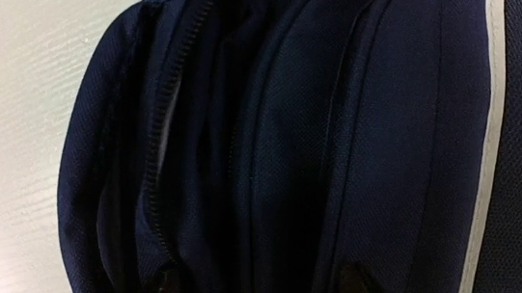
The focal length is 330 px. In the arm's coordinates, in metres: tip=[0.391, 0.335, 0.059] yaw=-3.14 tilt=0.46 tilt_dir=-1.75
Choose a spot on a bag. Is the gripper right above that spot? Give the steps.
Bag: pixel (323, 144)
Going straight down, the gripper lands at: (272, 273)
Offset right in the image ≈ 0.017 m
Offset up in the image ≈ 0.040 m
Image right, in the arm's axes = (cos(yaw), sin(yaw)) = (cos(-3.14), sin(-3.14)) = (-1.000, -0.002)
Image up, in the arm's axes = (-sin(yaw), cos(yaw)) = (0.002, -1.000)
Move = offset right × image right + offset up × image up = 0.017 × (-1.000, -0.002) + 0.040 × (0.002, -1.000) = (-0.017, -0.040) m
Target = tip + move = (0.391, 0.335) + (-0.017, -0.040) = (0.374, 0.295) m
Distance to move = √((-0.017)² + (-0.040)²) = 0.043 m
Lined up (within 0.02 m)? 0.043 ≥ 0.02, so no
